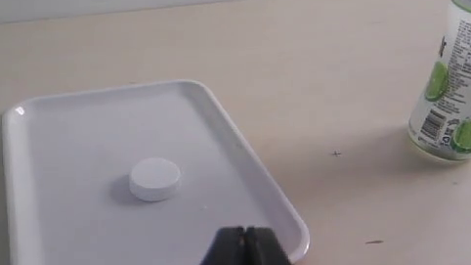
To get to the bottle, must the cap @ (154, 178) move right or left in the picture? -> right
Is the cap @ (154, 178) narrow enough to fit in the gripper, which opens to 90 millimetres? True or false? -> true
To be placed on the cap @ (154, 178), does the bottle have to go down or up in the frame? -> down
